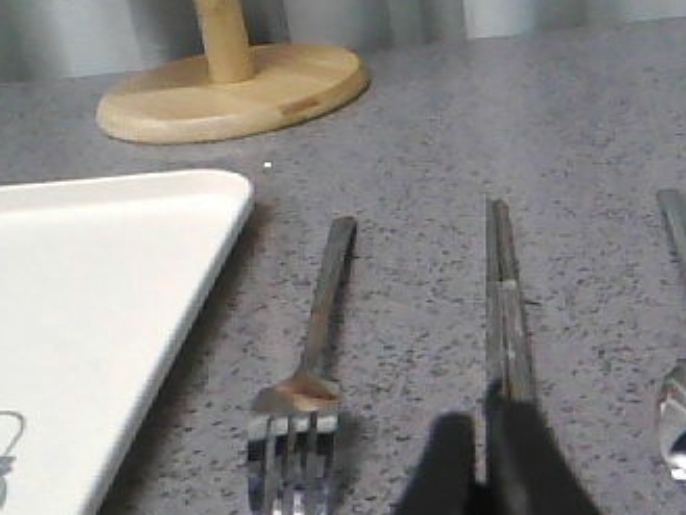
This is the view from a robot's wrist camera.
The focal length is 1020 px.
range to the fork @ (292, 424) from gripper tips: 155 millimeters
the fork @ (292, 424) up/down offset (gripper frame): 74 millimeters down
